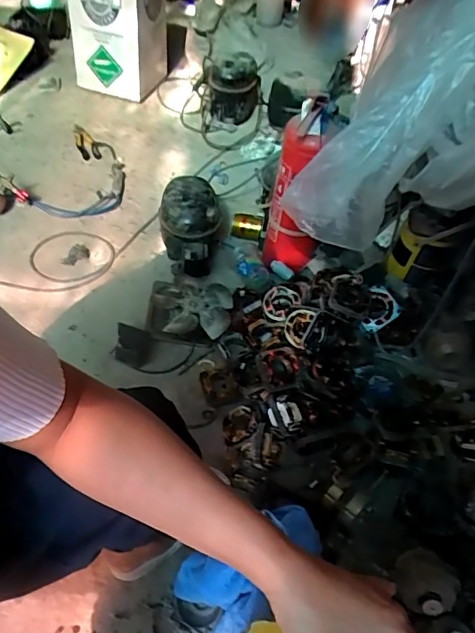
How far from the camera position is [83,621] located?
0.71m

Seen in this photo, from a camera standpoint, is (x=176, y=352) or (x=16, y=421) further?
(x=176, y=352)

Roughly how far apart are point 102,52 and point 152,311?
95.6cm

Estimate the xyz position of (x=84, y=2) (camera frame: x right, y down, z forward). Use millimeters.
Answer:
(-442, -889, 1450)

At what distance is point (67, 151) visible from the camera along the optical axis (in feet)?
4.91

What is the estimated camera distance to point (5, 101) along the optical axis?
64.31 inches

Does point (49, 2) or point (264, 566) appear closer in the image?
point (264, 566)

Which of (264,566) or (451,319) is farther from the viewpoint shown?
(451,319)

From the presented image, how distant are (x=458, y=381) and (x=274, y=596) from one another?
956 millimetres

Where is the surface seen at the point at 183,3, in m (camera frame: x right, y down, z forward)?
(-0.221, -1.229, 2.037)

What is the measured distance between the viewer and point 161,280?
3.915 feet

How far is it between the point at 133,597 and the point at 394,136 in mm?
770

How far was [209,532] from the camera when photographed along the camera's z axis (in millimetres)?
333

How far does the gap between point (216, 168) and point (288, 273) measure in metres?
0.49

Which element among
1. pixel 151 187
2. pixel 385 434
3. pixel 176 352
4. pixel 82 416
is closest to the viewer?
pixel 82 416

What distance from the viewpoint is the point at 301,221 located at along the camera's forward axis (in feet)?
2.20

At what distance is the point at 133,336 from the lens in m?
1.02

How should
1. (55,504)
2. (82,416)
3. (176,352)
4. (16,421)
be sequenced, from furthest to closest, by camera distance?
(176,352) > (55,504) > (82,416) > (16,421)

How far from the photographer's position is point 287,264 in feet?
4.00

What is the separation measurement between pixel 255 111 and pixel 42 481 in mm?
1508

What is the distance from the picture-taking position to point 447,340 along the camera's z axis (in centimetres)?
105.9

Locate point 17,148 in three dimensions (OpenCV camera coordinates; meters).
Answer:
(-0.688, -0.520, 1.521)

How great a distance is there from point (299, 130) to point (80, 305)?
59.9 cm
